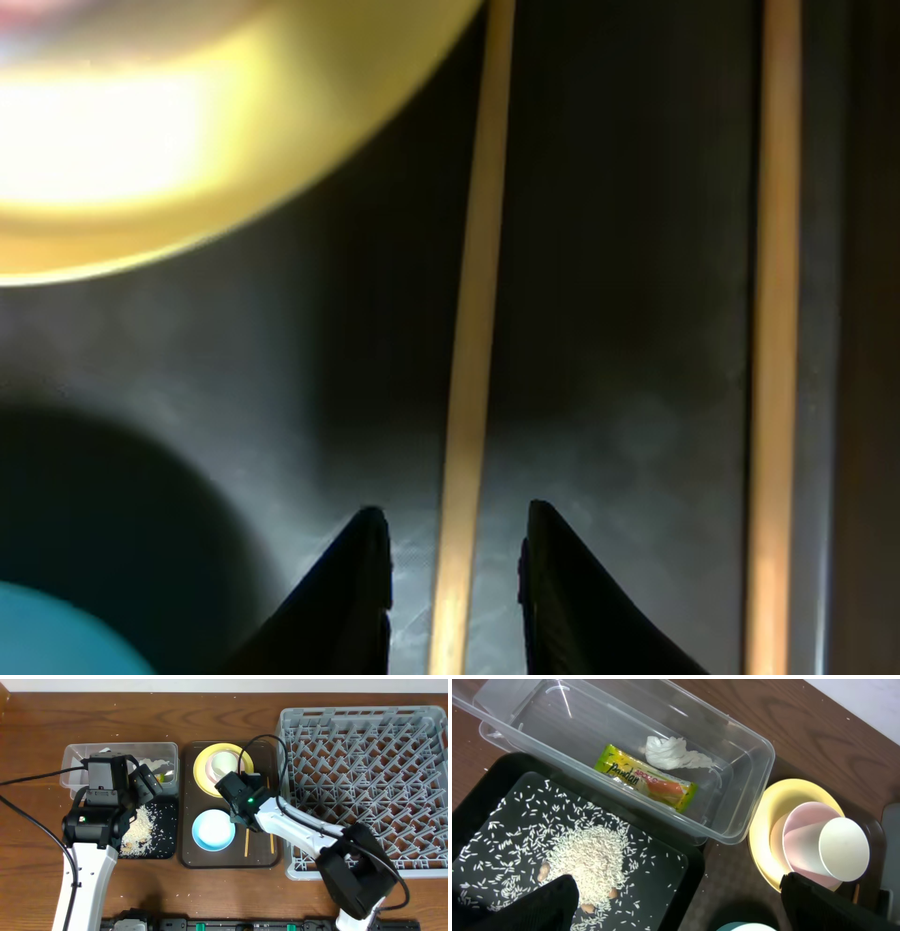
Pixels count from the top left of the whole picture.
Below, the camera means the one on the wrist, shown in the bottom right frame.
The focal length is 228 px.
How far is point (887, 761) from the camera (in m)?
0.452
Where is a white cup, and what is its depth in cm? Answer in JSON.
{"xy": [842, 847], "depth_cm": 28.2}
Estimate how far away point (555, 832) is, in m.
0.283
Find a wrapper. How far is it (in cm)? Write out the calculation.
Position in the image: (644, 778)
Opposite edges: (600, 756), (690, 800)
Span in the image = √((690 - 600)² + (800 - 756)²) = 100 px
Real span ≈ 13.2 cm
Distance = focal length · real span / span in the image = 228 · 13.2 / 100 = 30.1 cm
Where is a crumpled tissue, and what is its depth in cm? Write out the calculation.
Position in the image: (672, 752)
Opposite edges: (644, 752), (704, 754)
Span in the image = √((704 - 644)² + (754 - 752)²) = 60 px
Real span ≈ 8.5 cm
Distance = focal length · real span / span in the image = 228 · 8.5 / 60 = 32.3 cm
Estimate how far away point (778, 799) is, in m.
0.363
